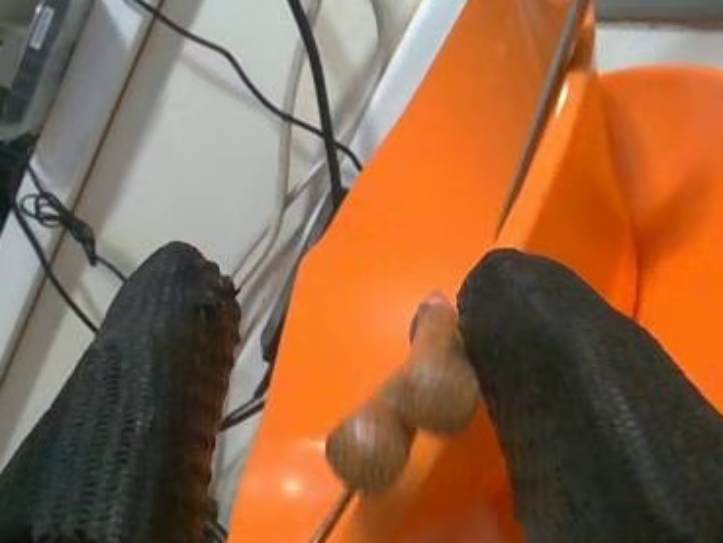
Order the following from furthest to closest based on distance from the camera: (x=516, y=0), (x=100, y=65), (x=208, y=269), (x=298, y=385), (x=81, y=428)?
(x=100, y=65), (x=298, y=385), (x=516, y=0), (x=208, y=269), (x=81, y=428)

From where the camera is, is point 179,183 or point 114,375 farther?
point 179,183

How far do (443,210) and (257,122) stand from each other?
0.977ft

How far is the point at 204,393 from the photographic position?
0.08m

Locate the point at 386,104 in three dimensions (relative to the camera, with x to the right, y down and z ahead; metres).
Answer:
(0.018, -0.120, 0.573)

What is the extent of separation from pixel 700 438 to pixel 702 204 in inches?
5.54

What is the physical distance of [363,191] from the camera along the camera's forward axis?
323mm

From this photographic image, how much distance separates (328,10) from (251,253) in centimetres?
18.7

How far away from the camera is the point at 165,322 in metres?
0.08

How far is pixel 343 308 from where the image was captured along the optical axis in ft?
1.05

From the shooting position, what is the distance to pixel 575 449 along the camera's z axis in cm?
7.5

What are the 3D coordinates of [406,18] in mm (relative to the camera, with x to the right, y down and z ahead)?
(32, -181, 565)

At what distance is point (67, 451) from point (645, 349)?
2.11 inches

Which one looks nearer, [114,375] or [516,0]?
[114,375]

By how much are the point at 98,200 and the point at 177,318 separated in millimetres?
538

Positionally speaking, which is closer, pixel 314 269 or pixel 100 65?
pixel 314 269

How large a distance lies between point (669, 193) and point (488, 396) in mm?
130

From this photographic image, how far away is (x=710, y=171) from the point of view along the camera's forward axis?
19.3cm

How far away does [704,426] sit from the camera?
0.07m

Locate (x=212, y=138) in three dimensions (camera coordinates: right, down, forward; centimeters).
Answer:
(-11.0, -9.8, 57.3)

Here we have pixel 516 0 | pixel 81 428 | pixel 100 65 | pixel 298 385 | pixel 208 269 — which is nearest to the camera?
pixel 81 428

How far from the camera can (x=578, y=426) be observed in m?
0.07

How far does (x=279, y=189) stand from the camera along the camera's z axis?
1.881 feet
